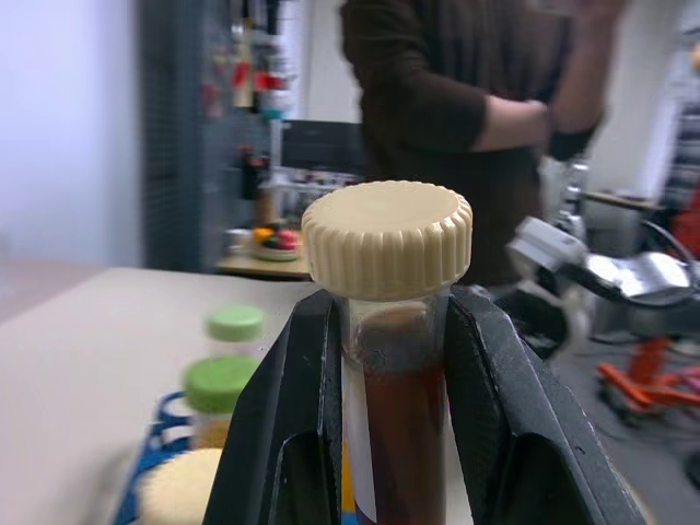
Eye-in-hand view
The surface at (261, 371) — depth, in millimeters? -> Looks like 69 mm.
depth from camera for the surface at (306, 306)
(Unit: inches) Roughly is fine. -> It's 3 in away.
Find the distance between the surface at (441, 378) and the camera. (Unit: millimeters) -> The camera is 90 mm from the surface at (441, 378).
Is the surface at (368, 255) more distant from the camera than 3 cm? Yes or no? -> Yes
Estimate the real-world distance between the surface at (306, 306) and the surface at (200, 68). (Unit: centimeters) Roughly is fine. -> Approximately 119 cm.
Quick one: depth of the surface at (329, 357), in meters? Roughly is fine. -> Maybe 0.07 m.
